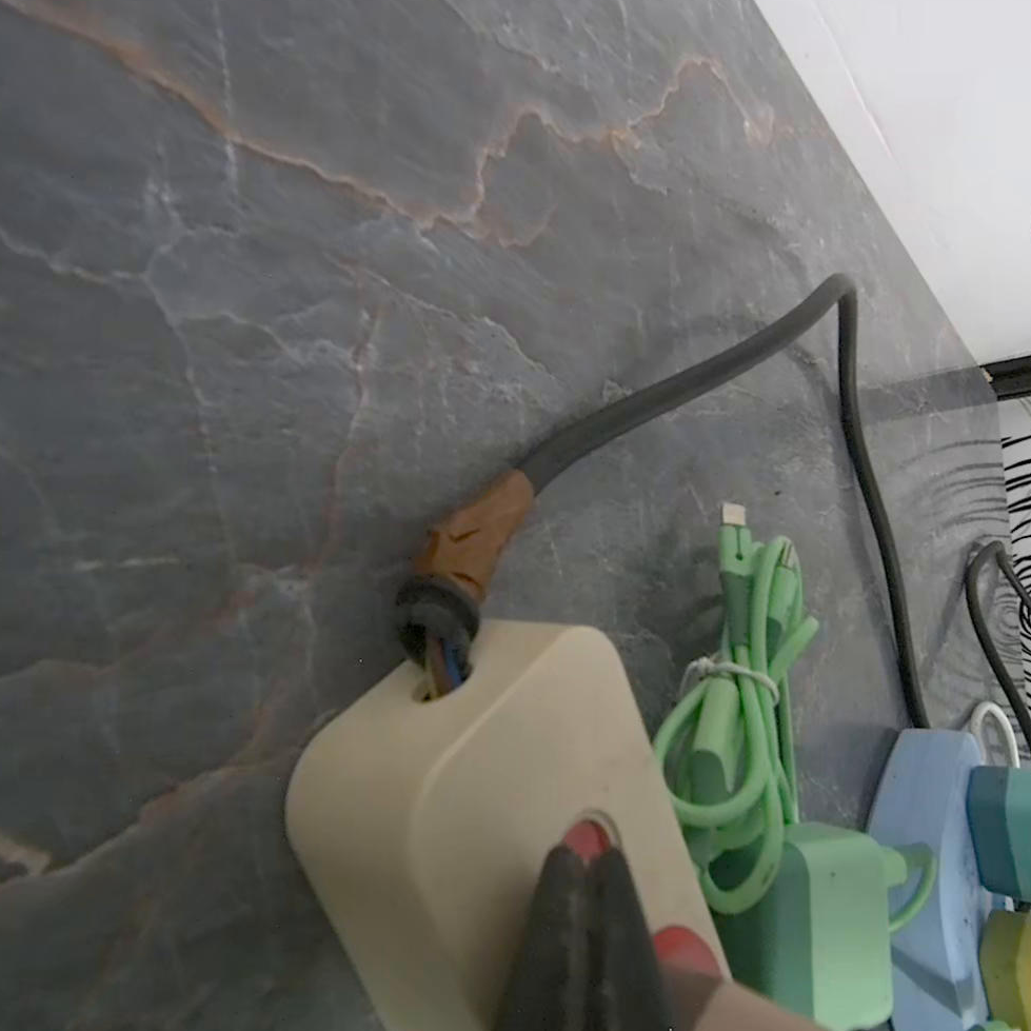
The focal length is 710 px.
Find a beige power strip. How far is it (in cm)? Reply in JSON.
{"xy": [440, 791], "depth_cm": 8.6}
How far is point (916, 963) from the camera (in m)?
0.248
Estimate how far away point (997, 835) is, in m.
0.268
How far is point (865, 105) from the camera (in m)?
0.396
